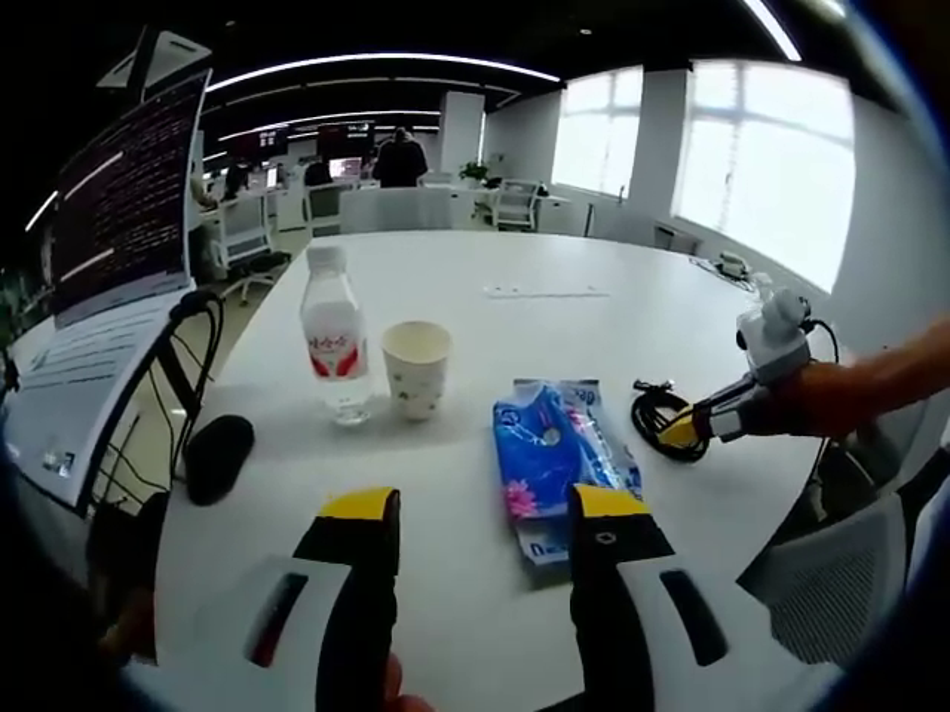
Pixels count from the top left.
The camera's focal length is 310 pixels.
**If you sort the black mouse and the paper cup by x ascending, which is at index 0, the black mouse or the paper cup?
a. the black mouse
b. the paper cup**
a.

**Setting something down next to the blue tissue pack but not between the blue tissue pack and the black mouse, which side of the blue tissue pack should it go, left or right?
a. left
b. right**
b.

